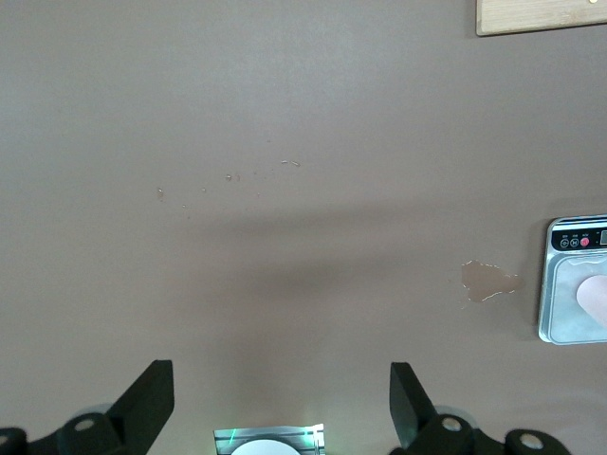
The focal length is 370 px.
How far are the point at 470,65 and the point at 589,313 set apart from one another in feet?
1.239

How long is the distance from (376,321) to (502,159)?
30.4 centimetres

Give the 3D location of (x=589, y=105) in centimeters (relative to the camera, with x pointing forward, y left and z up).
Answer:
(49.5, -38.5, 17.1)

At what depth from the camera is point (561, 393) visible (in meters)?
0.620

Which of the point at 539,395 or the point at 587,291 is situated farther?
the point at 539,395

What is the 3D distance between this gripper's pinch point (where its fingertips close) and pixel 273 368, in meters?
0.475

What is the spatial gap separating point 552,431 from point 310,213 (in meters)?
0.579

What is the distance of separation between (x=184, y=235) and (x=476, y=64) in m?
0.470

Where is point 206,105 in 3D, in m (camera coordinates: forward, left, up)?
(0.497, 0.136, 0.171)

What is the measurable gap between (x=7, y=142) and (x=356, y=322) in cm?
57.1

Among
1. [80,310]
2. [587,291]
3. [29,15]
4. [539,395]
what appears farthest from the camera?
[539,395]

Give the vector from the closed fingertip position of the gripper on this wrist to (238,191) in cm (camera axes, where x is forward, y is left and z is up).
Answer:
(36.4, 8.7, 11.9)

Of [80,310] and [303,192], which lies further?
[80,310]

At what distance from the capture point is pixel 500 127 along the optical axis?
0.504m

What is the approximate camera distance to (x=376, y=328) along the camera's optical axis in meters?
0.587

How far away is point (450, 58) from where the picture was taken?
48.0 centimetres

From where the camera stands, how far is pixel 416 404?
117 mm

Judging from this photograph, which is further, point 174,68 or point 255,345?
point 255,345

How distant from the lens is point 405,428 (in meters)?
0.125

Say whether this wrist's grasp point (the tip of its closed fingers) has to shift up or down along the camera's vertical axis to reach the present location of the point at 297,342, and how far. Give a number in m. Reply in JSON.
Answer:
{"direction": "down", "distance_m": 0.117}

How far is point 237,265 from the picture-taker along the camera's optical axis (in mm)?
558

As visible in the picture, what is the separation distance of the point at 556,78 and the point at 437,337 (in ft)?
1.345

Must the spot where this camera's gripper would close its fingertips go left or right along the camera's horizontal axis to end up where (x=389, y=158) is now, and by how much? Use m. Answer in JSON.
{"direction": "right", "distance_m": 0.127}

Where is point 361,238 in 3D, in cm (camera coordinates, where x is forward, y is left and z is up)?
(54.7, -8.2, -1.0)

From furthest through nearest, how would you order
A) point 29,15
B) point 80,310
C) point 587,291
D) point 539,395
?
point 539,395 → point 80,310 → point 587,291 → point 29,15

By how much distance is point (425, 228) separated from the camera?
0.543 metres

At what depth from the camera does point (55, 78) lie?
487 mm
